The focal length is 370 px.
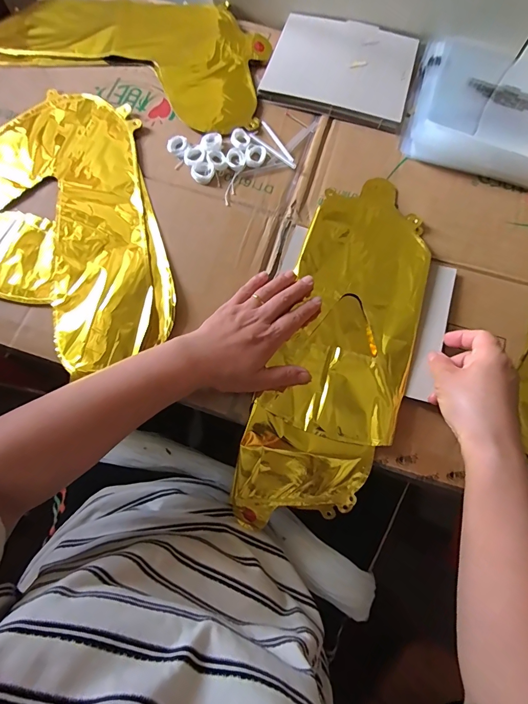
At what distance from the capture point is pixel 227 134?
48.5cm

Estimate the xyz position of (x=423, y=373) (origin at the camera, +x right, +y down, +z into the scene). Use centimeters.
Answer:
(16.6, 2.2, 38.7)

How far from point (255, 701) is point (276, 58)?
69.2 centimetres

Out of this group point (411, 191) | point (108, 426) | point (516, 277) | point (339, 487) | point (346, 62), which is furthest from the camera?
point (346, 62)

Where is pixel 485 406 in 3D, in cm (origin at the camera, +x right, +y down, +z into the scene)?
(18.0, 4.4, 30.2)

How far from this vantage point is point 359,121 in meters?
0.51

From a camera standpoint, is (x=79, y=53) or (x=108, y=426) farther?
(x=79, y=53)

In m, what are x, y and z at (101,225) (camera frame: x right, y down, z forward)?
(-0.192, -0.150, 0.438)

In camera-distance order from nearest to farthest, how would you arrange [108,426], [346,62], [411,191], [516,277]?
[108,426] → [516,277] → [411,191] → [346,62]

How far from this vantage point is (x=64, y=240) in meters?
0.43

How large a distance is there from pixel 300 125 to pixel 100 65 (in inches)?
11.90

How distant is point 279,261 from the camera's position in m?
0.44

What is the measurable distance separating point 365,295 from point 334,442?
0.17 m

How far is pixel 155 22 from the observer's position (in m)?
0.55

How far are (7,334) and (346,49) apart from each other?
58.3cm

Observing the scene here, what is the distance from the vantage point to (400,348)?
1.295 feet

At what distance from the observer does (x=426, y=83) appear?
51.1cm

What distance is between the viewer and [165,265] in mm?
422

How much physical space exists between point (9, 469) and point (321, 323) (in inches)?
12.32

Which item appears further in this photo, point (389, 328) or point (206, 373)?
point (389, 328)

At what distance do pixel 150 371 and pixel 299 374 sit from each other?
0.15 meters

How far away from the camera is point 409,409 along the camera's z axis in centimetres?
39.5

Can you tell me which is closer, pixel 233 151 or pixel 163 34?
pixel 233 151
